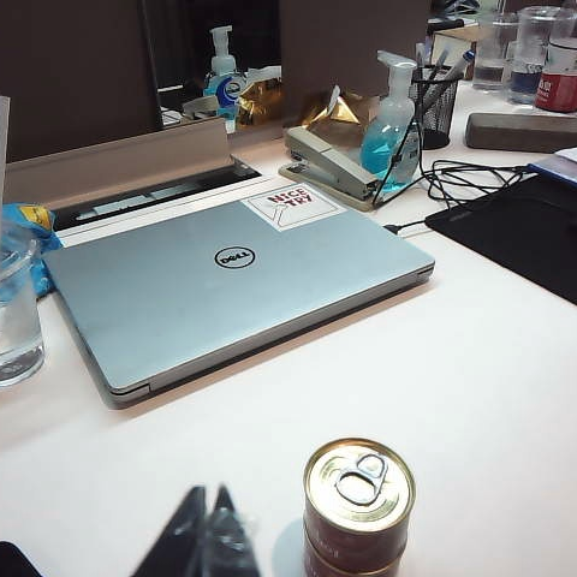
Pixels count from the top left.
The straight-line distance between the gripper tips and the lid at (357, 481) is nineteen centimetres.
The side of the gripper that the silver laptop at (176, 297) is on is the left.
Counting only the direction the gripper points, the silver laptop is ahead of the jaw tips by thirty-five centimetres.
